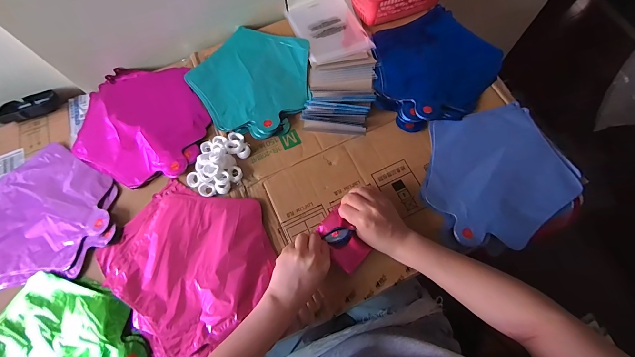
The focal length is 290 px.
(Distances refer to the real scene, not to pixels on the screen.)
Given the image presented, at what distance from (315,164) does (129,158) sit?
1.091ft

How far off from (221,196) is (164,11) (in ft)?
1.297

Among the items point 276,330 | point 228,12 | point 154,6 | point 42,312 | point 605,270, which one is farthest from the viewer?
point 605,270

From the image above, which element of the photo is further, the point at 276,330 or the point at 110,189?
the point at 110,189

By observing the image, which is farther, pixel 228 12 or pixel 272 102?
pixel 228 12

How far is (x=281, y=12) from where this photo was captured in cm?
65.4

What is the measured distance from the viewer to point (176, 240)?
47.2cm

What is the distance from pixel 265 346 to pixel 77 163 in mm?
472

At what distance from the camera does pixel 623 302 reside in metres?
1.398

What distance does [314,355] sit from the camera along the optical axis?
52.6 centimetres

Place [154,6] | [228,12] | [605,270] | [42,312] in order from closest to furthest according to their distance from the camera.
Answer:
[42,312] → [154,6] → [228,12] → [605,270]

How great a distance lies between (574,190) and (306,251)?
0.447 m

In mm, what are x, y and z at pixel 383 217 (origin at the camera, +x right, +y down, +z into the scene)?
(96, 57, 426)

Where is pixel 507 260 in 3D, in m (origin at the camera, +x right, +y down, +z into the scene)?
(1.068, 0.460, 1.651)

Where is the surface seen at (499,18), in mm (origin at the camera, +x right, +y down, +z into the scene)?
(734, -646, 1182)

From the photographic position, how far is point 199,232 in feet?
1.554

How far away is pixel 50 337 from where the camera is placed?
1.417 feet

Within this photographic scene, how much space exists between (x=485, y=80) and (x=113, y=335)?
0.743 m

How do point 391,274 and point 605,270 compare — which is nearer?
point 391,274

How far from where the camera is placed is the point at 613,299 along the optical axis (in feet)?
4.641

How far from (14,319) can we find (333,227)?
19.58 inches

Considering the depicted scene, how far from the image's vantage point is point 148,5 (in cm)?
56.0

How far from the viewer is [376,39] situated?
61.4cm
